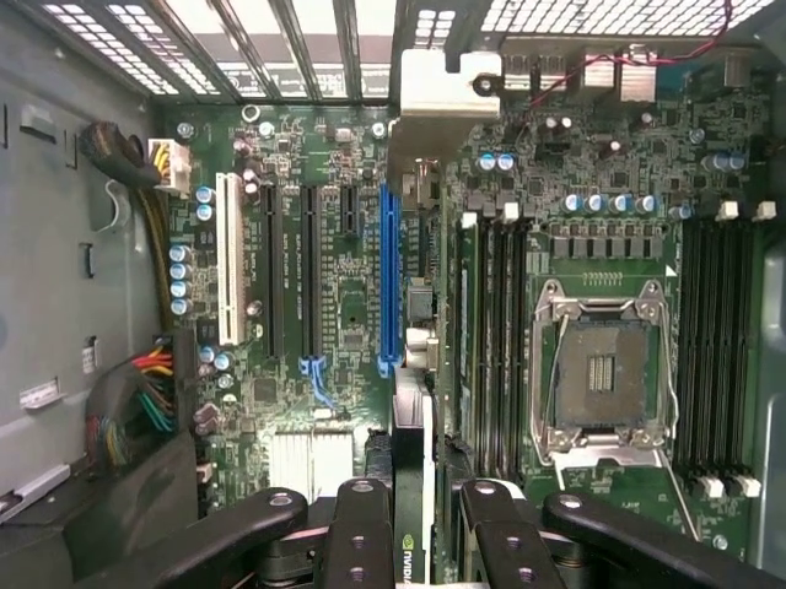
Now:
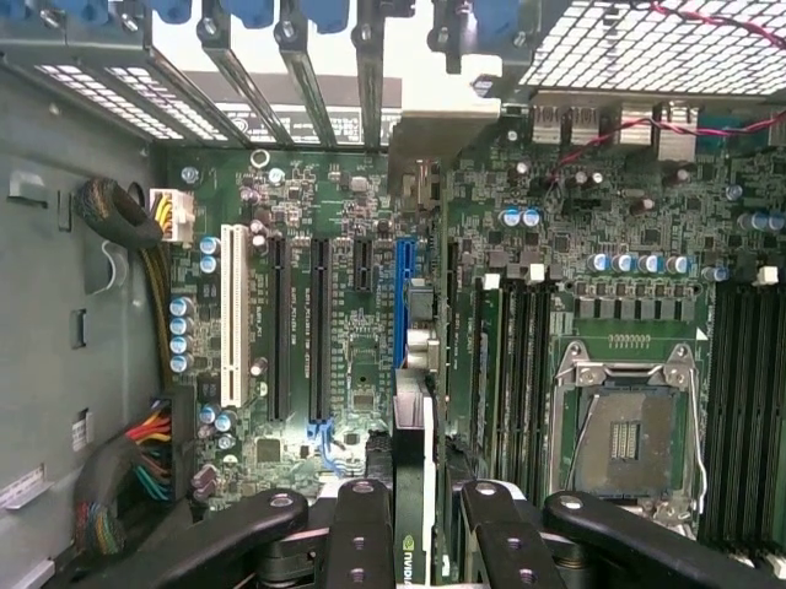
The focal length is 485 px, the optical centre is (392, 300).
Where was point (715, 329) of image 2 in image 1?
[683, 265]
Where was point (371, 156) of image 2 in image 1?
[355, 109]
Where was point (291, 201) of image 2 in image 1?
[281, 153]
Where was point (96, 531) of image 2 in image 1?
[106, 443]
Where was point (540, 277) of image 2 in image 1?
[515, 216]
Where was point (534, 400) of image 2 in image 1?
[514, 336]
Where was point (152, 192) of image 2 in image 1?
[151, 141]
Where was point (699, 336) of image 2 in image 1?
[668, 273]
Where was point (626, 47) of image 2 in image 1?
out of view
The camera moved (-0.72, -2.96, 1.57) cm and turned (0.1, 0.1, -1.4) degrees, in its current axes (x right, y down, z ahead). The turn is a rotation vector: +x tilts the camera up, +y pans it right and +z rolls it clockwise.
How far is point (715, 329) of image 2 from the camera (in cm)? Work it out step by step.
In image 1: (683, 265)
Lens distortion: small
Without the rotation = (683, 265) rotated by (-0.1, -0.1, 1.4) degrees = (683, 273)
Shift in y = 273 - 329 = -56 px
Pixels from centre = 273 - 300 = -27 px
Depth = (focal length * move down - pixels from centre * move ahead) / shift = (485 * (-2.96) - (-27) * 1.57) / (-56) = (-1435.6 - (-42.39)) / (-56) = -1393.21 / (-56) = 24.9 cm
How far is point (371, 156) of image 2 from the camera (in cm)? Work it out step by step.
In image 1: (355, 109)
Lens distortion: small
Without the rotation = (355, 109) rotated by (-0.1, -0.1, 1.4) degrees = (359, 109)
Shift in y = 109 - 156 = -47 px
Pixels from centre = 109 - 300 = -191 px
Depth = (focal length * move down - pixels from centre * move ahead) / shift = (485 * (-2.96) - (-191) * 1.57) / (-47) = (-1435.6 - (-299.87)) / (-47) = -1135.73 / (-47) = 24.2 cm
